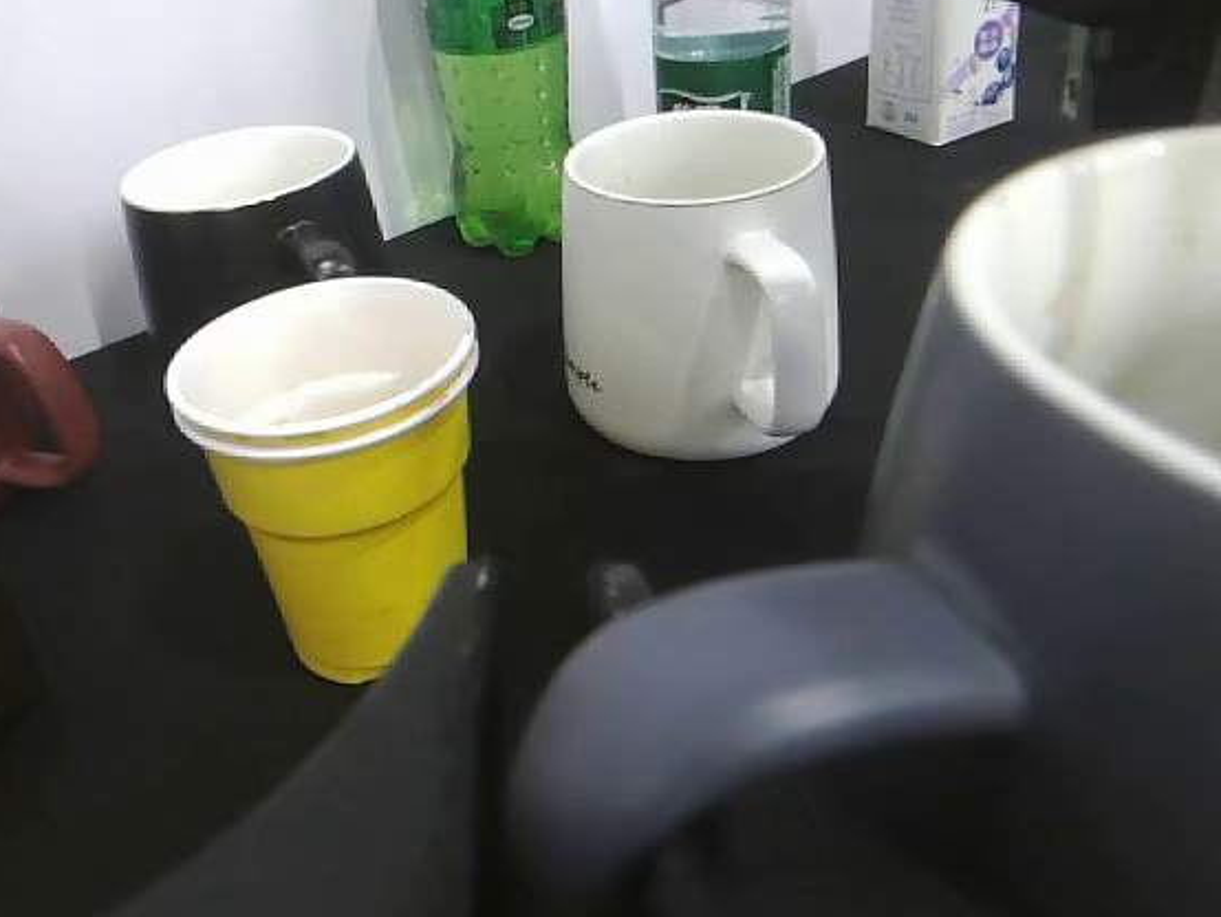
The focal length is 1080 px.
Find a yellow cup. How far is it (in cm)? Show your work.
Pixel: (333, 479)
Opposite edges: (244, 525), (468, 408)
Apparent span = sqrt((468 - 244)**2 + (525 - 408)**2) = 253 px
Real span ~ 5.8 cm
Distance = focal length * real span / apparent span = 1080 * 5.8 / 253 = 24.8 cm
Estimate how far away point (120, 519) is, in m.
0.345
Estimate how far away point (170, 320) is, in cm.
37.1
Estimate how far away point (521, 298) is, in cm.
45.3
